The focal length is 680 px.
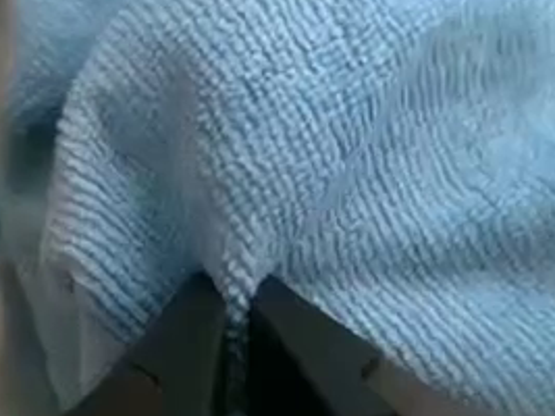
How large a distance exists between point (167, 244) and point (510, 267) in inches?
2.36

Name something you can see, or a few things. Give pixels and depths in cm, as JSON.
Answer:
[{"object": "light blue microfiber towel", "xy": [412, 123], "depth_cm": 11.7}]

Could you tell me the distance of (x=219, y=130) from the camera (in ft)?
0.320

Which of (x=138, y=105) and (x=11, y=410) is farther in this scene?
(x=11, y=410)

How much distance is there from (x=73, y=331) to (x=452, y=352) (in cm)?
6.1

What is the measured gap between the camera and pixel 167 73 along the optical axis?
0.327 ft

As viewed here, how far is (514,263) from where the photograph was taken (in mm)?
123

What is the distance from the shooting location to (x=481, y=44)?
12.3cm

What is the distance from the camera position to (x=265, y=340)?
8.6cm

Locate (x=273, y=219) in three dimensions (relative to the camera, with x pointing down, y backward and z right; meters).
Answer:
(0.002, -0.100, -0.001)

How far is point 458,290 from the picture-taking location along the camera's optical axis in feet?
0.387

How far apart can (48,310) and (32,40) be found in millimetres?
46

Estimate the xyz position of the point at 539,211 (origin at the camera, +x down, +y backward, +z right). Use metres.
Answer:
(0.000, -0.123, 0.044)

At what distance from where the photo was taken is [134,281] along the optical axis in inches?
3.94

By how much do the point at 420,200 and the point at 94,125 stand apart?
5.5 cm

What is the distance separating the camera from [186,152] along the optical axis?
0.325ft

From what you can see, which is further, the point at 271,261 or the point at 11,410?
the point at 11,410
